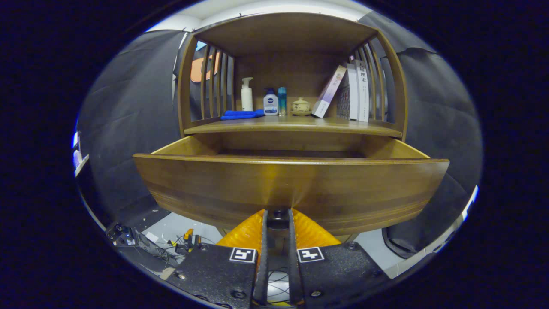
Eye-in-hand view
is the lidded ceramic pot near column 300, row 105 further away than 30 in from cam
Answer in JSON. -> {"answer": false}
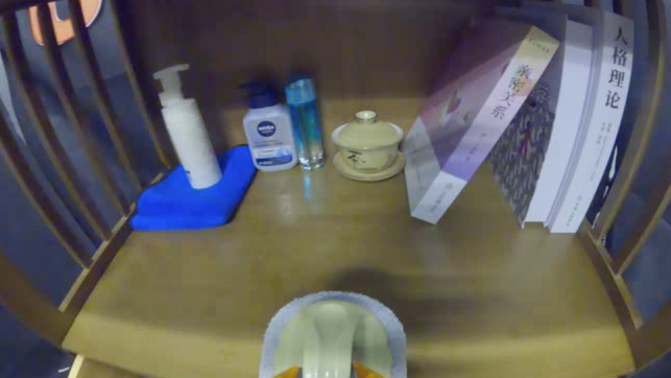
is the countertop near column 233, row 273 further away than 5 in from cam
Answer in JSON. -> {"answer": true}
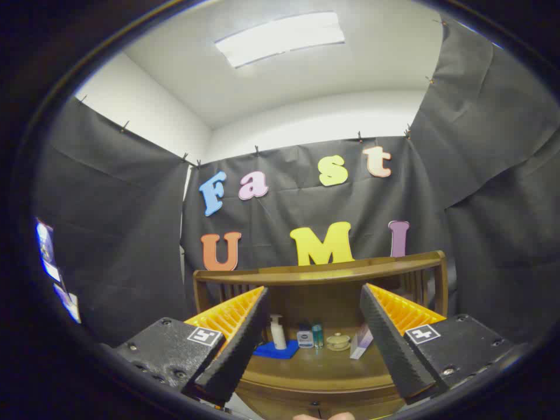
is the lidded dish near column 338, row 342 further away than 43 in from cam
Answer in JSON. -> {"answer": false}
